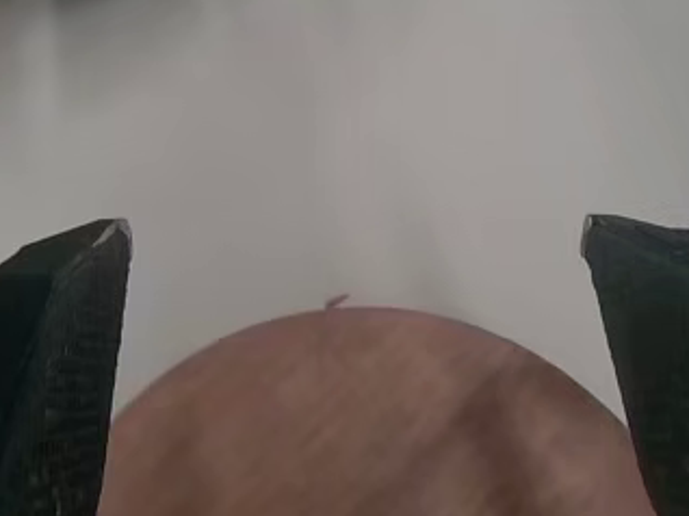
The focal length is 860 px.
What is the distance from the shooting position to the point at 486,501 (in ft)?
0.568

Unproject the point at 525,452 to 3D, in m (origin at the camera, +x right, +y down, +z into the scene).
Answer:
(0.035, 0.038, 0.176)

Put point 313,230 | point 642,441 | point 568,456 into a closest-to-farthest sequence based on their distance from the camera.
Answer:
point 642,441 → point 568,456 → point 313,230

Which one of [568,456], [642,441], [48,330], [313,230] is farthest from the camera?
[313,230]

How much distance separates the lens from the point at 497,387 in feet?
0.603

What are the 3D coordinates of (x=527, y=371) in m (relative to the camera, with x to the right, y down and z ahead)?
(0.038, 0.023, 0.184)

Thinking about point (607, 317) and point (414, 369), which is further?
point (414, 369)

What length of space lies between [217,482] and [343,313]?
0.152ft

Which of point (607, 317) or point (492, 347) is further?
point (492, 347)

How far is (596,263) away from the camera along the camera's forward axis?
0.343 ft

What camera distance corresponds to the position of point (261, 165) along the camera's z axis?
238 millimetres

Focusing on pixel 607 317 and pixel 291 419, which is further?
pixel 291 419

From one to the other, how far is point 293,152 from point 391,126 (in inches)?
1.10

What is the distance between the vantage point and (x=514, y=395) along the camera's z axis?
0.182 m

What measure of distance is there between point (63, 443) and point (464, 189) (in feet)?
0.518

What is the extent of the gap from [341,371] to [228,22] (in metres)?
0.129

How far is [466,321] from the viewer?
203mm

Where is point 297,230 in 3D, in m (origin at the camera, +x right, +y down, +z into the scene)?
(-0.012, -0.007, 0.225)

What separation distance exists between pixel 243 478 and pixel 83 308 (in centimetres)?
10.9

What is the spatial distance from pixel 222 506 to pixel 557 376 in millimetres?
75

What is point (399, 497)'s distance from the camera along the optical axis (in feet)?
0.580

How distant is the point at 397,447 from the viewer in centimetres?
18.2

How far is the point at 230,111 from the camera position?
249mm
